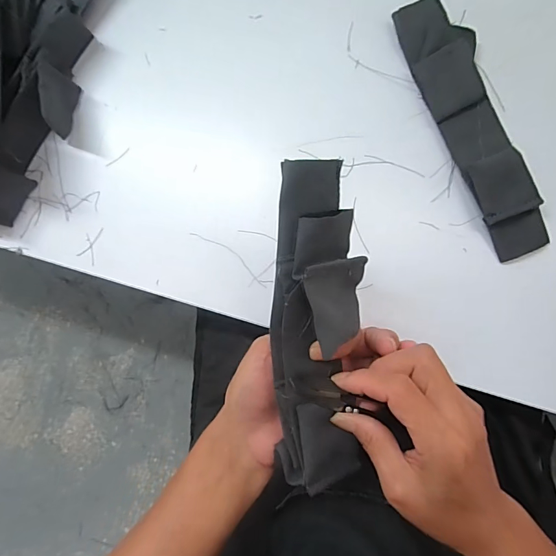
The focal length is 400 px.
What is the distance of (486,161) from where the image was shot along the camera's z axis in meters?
0.324

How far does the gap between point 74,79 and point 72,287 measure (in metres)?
0.934

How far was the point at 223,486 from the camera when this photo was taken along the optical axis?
0.831 ft

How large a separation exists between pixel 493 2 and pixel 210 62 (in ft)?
0.867

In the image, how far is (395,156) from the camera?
35.1 cm

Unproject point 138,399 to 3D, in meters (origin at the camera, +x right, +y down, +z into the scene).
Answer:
(-0.413, 0.361, 1.180)

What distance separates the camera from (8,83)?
34.1cm

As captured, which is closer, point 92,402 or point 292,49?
point 292,49

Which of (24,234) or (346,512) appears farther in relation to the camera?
(24,234)

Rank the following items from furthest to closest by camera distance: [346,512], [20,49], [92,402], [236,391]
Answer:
[92,402]
[20,49]
[346,512]
[236,391]

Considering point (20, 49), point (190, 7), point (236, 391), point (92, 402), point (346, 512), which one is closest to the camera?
point (236, 391)

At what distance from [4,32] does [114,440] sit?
1.134 metres

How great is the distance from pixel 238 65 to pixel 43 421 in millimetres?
1275

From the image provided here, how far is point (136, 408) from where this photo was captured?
1.182m

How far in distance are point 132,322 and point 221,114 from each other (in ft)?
3.074

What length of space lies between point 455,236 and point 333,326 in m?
0.182

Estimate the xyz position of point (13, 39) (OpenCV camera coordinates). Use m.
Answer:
(-0.223, -0.201, 0.342)

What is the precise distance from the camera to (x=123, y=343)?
1.195 meters

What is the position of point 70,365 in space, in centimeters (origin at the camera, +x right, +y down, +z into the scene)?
(-63.1, 26.8, 121.3)

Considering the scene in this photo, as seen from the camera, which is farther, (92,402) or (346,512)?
(92,402)

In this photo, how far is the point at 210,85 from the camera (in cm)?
37.7

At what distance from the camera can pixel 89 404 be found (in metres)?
1.207

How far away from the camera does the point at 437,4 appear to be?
0.348 m
